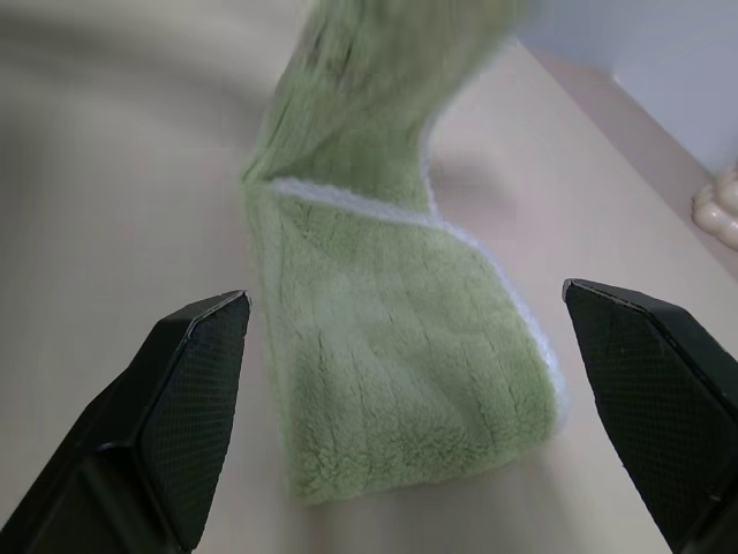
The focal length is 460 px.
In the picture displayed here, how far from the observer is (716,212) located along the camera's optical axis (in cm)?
45.1

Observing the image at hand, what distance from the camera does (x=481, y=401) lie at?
176 millimetres

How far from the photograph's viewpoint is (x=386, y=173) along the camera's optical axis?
24.7 centimetres

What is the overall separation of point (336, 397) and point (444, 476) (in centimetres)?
4.6

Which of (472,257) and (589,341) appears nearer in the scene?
(589,341)

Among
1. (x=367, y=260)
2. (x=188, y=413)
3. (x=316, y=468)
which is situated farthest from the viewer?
(x=367, y=260)

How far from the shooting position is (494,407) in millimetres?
176

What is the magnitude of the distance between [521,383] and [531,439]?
23 millimetres

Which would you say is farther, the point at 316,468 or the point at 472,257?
the point at 472,257

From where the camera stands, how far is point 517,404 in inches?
7.09

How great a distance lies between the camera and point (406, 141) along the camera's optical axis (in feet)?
0.784

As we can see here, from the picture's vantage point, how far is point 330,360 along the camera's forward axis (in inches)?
6.65

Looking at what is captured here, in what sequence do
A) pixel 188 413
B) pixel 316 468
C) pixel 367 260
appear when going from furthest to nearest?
pixel 367 260, pixel 316 468, pixel 188 413

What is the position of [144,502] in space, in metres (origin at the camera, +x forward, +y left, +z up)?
(0.060, 0.029, -0.030)

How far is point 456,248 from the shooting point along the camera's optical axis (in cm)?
24.4

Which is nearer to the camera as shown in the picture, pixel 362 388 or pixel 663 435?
pixel 663 435

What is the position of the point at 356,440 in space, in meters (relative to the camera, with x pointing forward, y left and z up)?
(0.152, 0.002, -0.055)

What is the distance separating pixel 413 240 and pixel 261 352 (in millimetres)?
105

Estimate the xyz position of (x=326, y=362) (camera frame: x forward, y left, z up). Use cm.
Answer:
(16.8, 1.3, -3.2)

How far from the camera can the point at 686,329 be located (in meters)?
0.070

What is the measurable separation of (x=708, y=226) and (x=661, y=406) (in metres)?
0.495

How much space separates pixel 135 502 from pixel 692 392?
3.05 inches

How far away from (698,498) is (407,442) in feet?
0.338
